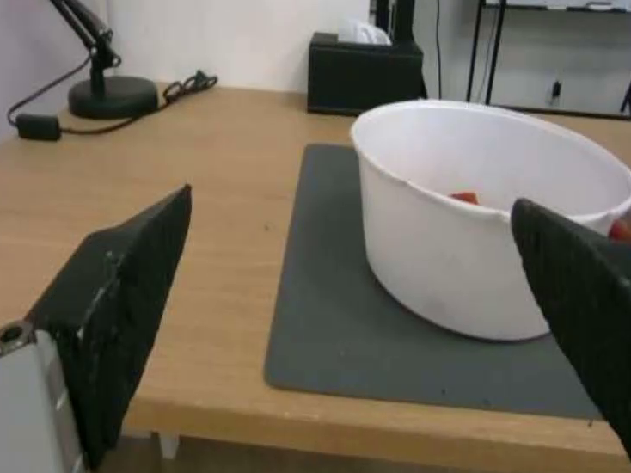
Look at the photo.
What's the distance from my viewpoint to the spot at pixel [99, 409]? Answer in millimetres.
It's about 82mm away.
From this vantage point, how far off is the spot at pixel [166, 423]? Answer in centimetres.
Roughly 29.3cm from the viewpoint.
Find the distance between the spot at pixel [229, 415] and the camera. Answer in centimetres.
Maybe 28.3cm.
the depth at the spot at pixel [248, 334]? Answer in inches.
The spot at pixel [248, 334] sits about 13.0in away.
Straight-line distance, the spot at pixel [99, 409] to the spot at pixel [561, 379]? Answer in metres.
~0.318m
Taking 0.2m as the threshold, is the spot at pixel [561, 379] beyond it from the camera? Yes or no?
yes
